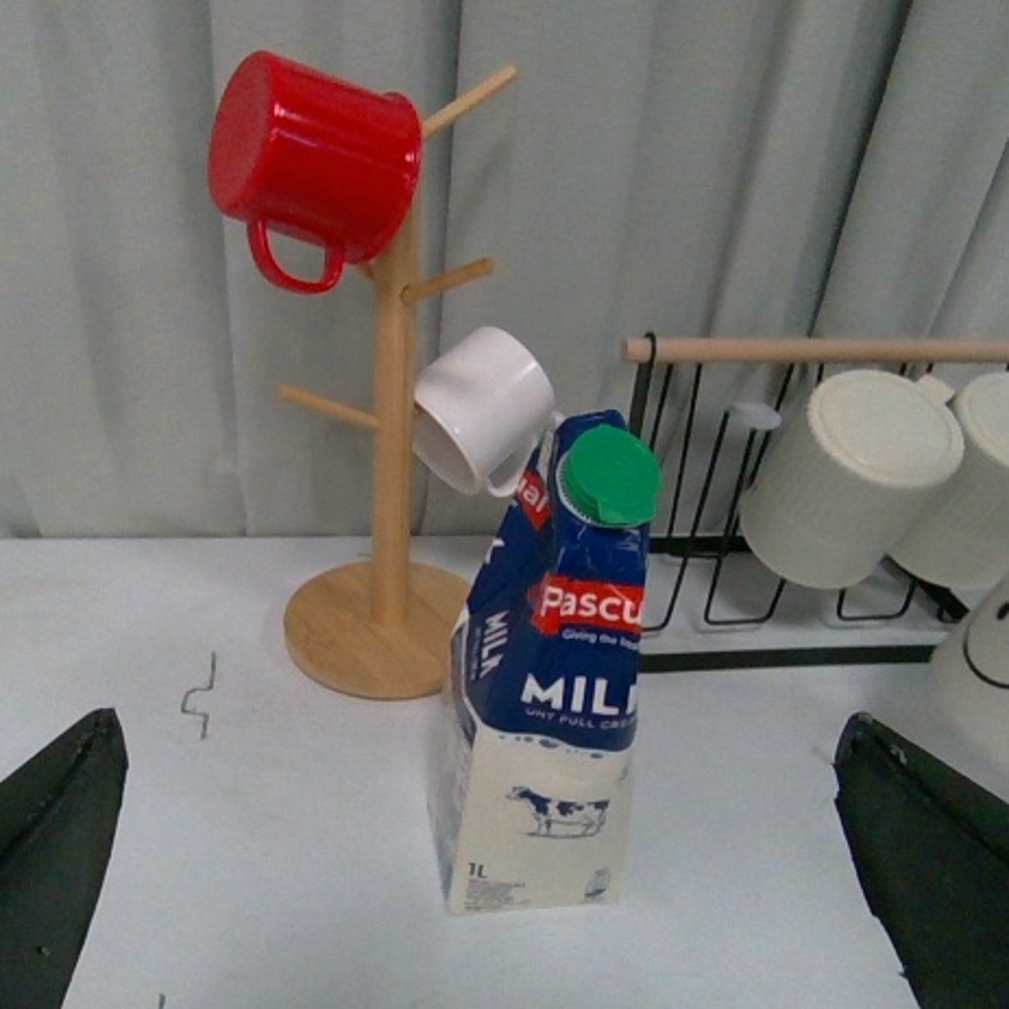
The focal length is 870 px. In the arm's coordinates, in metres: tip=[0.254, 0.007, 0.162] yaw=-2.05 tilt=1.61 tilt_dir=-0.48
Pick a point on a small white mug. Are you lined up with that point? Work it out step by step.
Small white mug: pixel (484, 397)
Spot straight below the gripper: below the image
Error right in the image ≈ 0.046 m
Error up in the image ≈ 0.358 m
Image right, in the arm's axes = (cos(yaw), sin(yaw)) = (cos(-2.05), sin(-2.05)) = (-0.461, -0.887)
Image up, in the arm's axes = (-sin(yaw), cos(yaw)) = (0.887, -0.461)
Move = error right · image right + error up · image up = 0.046 · (-0.461, -0.887) + 0.358 · (0.887, -0.461) = (0.296, -0.206) m
Target = tip + move = (0.254, 0.007) + (0.296, -0.206) = (0.550, -0.199) m
Distance to move = √(0.296² + (-0.206)²) = 0.361 m
Lined up (within 0.02 m)? 0.361 ≥ 0.02, so no
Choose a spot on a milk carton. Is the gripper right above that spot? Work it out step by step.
Milk carton: pixel (539, 724)
Spot straight below the gripper: below the image
Error right in the image ≈ 0.049 m
Error up in the image ≈ 0.154 m
Image right, in the arm's axes = (cos(yaw), sin(yaw)) = (cos(-2.05), sin(-2.05)) = (-0.461, -0.887)
Image up, in the arm's axes = (-sin(yaw), cos(yaw)) = (0.887, -0.461)
Move = error right · image right + error up · image up = 0.049 · (-0.461, -0.887) + 0.154 · (0.887, -0.461) = (0.114, -0.114) m
Target = tip + move = (0.254, 0.007) + (0.114, -0.114) = (0.368, -0.107) m
Distance to move = √(0.114² + (-0.114)²) = 0.161 m
Lined up (within 0.02 m)? 0.161 ≥ 0.02, so no
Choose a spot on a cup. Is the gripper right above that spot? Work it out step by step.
Cup: pixel (314, 153)
Spot straight below the gripper: below the image
Error right in the image ≈ -0.038 m
Error up in the image ≈ 0.291 m
Image right, in the arm's axes = (cos(yaw), sin(yaw)) = (cos(-2.05), sin(-2.05)) = (-0.461, -0.887)
Image up, in the arm's axes = (-sin(yaw), cos(yaw)) = (0.887, -0.461)
Move = error right · image right + error up · image up = -0.038 · (-0.461, -0.887) + 0.291 · (0.887, -0.461) = (0.276, -0.100) m
Target = tip + move = (0.254, 0.007) + (0.276, -0.100) = (0.530, -0.093) m
Distance to move = √(0.276² + (-0.100)²) = 0.294 m
Lined up (within 0.02 m)? 0.294 ≥ 0.02, so no
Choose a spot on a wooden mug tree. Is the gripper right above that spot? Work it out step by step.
Wooden mug tree: pixel (369, 626)
Spot straight below the gripper: below the image
Error right in the image ≈ -0.010 m
Error up in the image ≈ 0.355 m
Image right, in the arm's axes = (cos(yaw), sin(yaw)) = (cos(-2.05), sin(-2.05)) = (-0.461, -0.887)
Image up, in the arm's axes = (-sin(yaw), cos(yaw)) = (0.887, -0.461)
Move = error right · image right + error up · image up = -0.010 · (-0.461, -0.887) + 0.355 · (0.887, -0.461) = (0.319, -0.155) m
Target = tip + move = (0.254, 0.007) + (0.319, -0.155) = (0.573, -0.148) m
Distance to move = √(0.319² + (-0.155)²) = 0.355 m
Lined up (within 0.02 m)? 0.355 ≥ 0.02, so no
